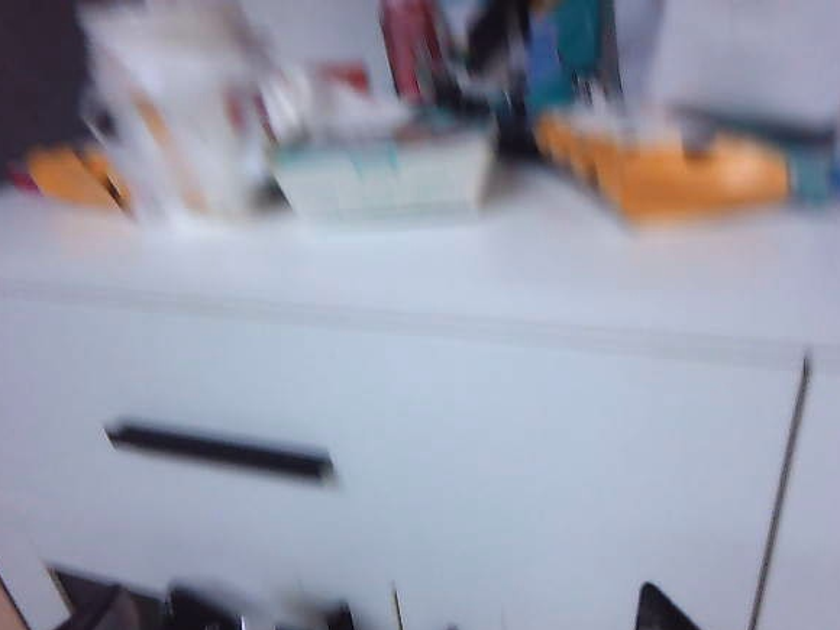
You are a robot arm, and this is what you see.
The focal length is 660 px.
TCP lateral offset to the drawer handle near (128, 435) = left: 19.0 cm
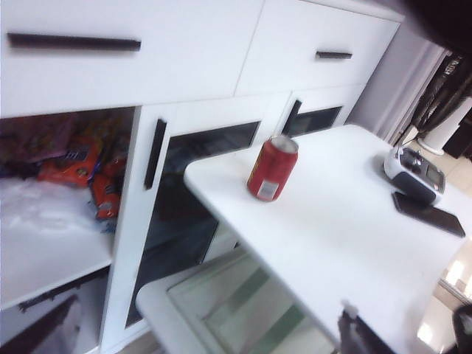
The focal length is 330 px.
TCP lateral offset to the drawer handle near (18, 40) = left: 22.3 cm
